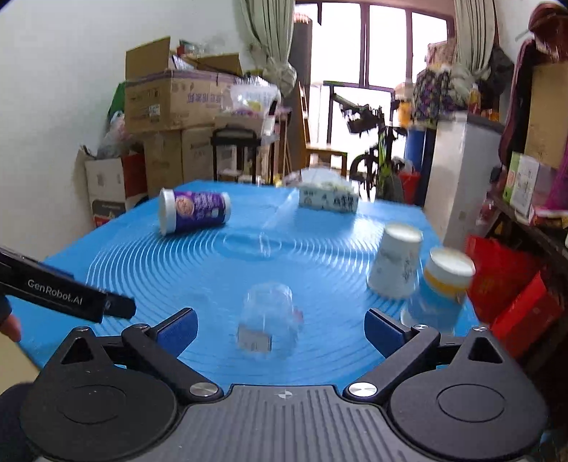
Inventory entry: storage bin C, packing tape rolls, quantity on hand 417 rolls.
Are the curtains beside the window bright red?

No, the curtains beside the window are a pale green.

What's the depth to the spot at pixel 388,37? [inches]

The camera is 95.0 in from the spot at pixel 388,37.

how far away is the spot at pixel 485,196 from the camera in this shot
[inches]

Close to 46.1 in.

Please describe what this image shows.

A black gripper is held over a blue surface bearing a few cylindrical containers and a small translucent object, with cardboard boxes, a bicycle and a bright window in the background of a cluttered room.

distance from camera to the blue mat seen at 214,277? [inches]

The blue mat seen at 214,277 sits about 13.7 in away.

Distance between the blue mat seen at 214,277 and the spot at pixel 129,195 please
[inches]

Somewhere around 39.3 in.

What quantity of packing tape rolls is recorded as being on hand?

417 rolls

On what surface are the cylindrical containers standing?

A blue tabletop or mat

